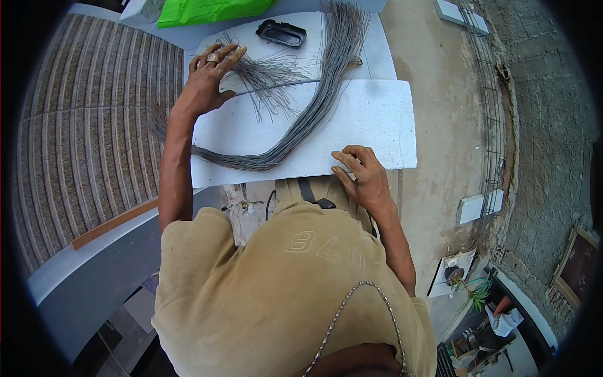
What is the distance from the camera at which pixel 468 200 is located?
1.19 metres

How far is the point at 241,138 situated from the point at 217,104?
0.370 ft

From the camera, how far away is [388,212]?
33.7 centimetres

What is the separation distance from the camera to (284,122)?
1.240 ft

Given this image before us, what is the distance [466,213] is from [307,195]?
1.55m

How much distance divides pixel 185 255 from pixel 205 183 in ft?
0.95

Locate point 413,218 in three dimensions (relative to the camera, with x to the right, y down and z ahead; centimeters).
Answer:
(81.3, 24.6, 133.4)

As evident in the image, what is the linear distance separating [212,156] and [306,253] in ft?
0.97

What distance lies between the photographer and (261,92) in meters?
0.36

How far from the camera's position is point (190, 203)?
311 mm

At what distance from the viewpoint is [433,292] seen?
1512 millimetres

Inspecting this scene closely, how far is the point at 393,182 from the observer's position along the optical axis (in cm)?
128.4

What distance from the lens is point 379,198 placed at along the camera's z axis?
33.9 centimetres

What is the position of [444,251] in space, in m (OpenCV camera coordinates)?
(1.237, 0.588, 1.384)

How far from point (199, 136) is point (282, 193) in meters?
0.25

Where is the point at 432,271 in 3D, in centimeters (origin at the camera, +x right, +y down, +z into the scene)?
(118.9, 81.9, 145.4)

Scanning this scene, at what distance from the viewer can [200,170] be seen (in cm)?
41.9
